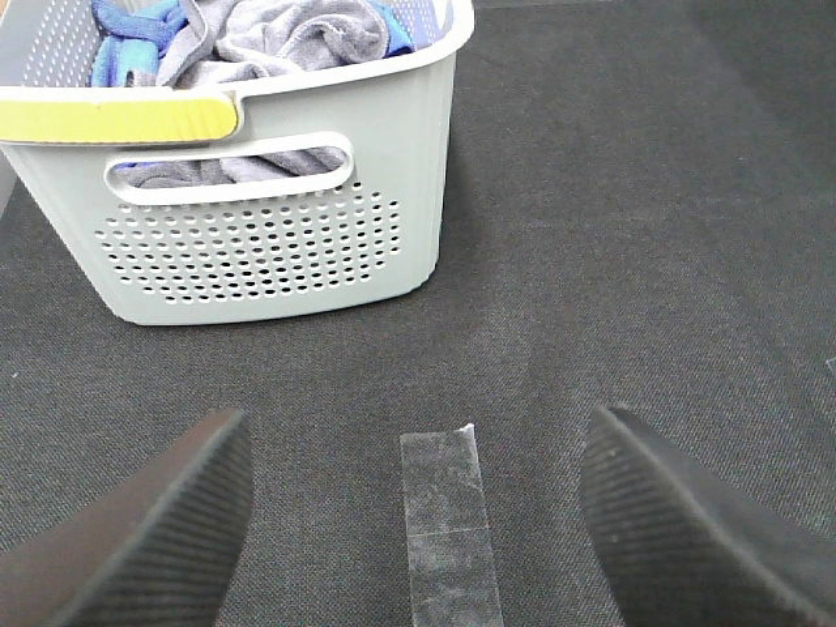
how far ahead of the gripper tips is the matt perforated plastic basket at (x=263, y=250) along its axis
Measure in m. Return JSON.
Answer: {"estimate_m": 0.258}
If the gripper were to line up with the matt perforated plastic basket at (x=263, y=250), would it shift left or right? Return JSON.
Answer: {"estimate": "left"}
